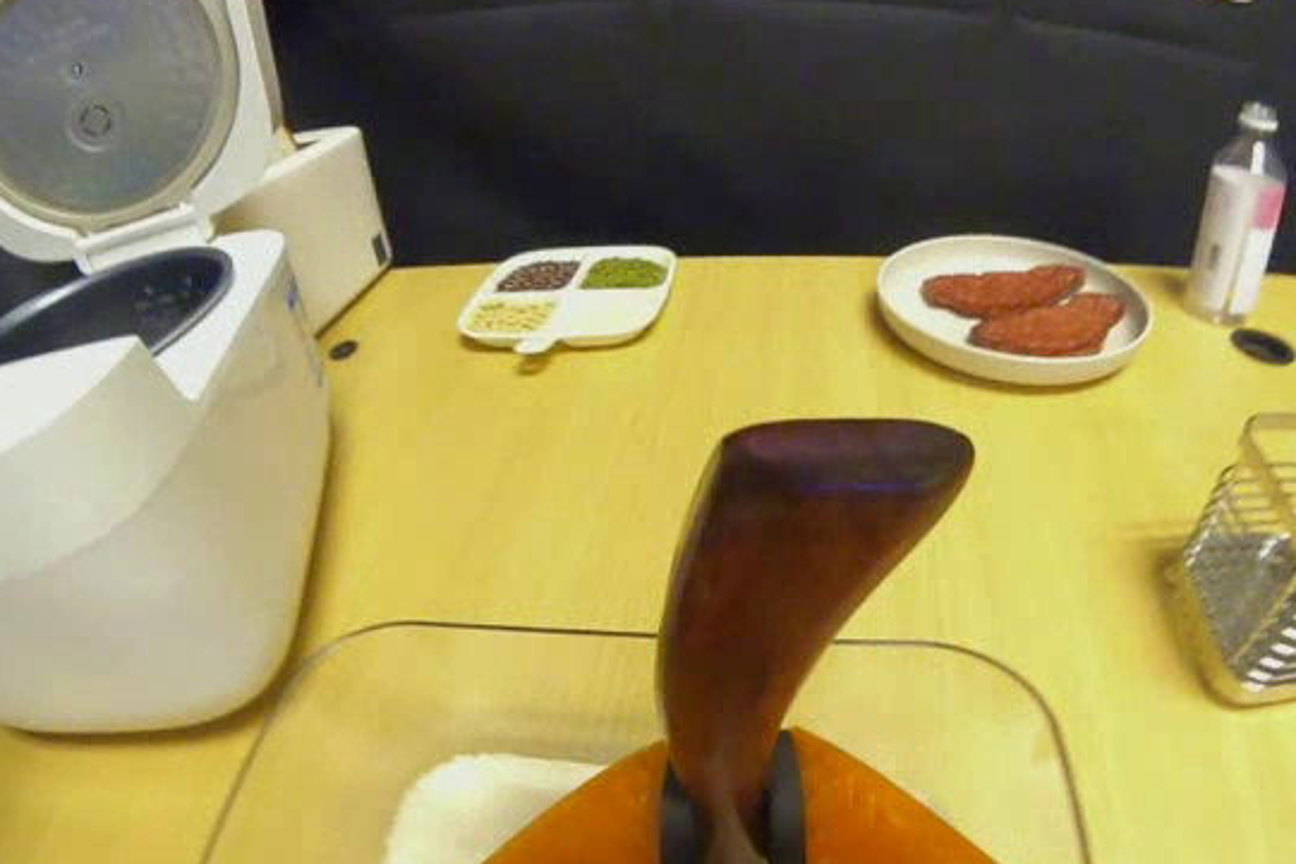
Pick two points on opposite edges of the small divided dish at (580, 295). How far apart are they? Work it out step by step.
Real size ≈ 16.2 cm
Opposite edges: (461, 309), (669, 290)
Size in the image = √((669 − 461)² + (309 − 290)²) = 209 px
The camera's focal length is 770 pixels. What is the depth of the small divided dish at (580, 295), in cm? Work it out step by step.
Depth = focal length × real size ÷ size in the image = 770 × 16.2 ÷ 209 = 59.7 cm
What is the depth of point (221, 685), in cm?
23.4
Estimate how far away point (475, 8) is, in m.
0.59
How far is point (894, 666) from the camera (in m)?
0.28
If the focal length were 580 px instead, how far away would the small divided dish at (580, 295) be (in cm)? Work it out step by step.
Depth = focal length × real size ÷ size in the image = 580 × 16.2 ÷ 209 = 45.0 cm
